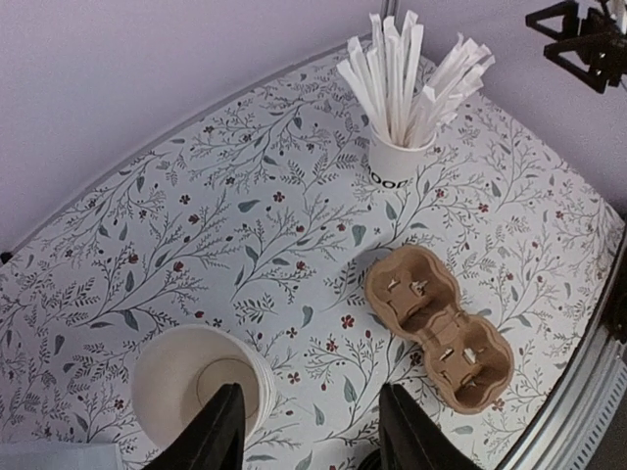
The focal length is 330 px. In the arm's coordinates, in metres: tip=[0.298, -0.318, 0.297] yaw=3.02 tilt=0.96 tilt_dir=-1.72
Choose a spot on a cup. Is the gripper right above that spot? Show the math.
Cup: pixel (186, 364)
Spot straight below the gripper: (305, 401)
Gap right in the picture ≈ -0.099 m
Gap up in the picture ≈ 0.025 m
Picture right, in the arm's axes = (cos(yaw), sin(yaw)) = (cos(3.02), sin(3.02)) = (-0.993, 0.121)
Picture up, in the arm's axes = (-sin(yaw), cos(yaw)) = (-0.121, -0.993)
Move = gap right × picture right + gap up × picture up = -0.099 × (-0.993, 0.121) + 0.025 × (-0.121, -0.993) = (0.095, -0.037) m
Goal = tip + move = (0.298, -0.318) + (0.095, -0.037) = (0.393, -0.355) m
Distance to move = √(0.095² + (-0.037)²) = 0.102 m
Lined up (within 0.02 m)? 0.102 ≥ 0.02, so no
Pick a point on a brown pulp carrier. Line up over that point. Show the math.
Brown pulp carrier: pixel (412, 293)
Spot straight below the gripper: (305, 401)
Gap right in the picture ≈ 0.135 m
Gap up in the picture ≈ 0.128 m
Picture right, in the arm's axes = (cos(yaw), sin(yaw)) = (cos(3.02), sin(3.02)) = (-0.993, 0.121)
Picture up, in the arm's axes = (-sin(yaw), cos(yaw)) = (-0.121, -0.993)
Move = gap right × picture right + gap up × picture up = 0.135 × (-0.993, 0.121) + 0.128 × (-0.121, -0.993) = (-0.150, -0.111) m
Goal = tip + move = (0.298, -0.318) + (-0.150, -0.111) = (0.148, -0.429) m
Distance to move = √((-0.150)² + (-0.111)²) = 0.187 m
Already lined up (within 0.02 m)? 0.187 ≥ 0.02, so no
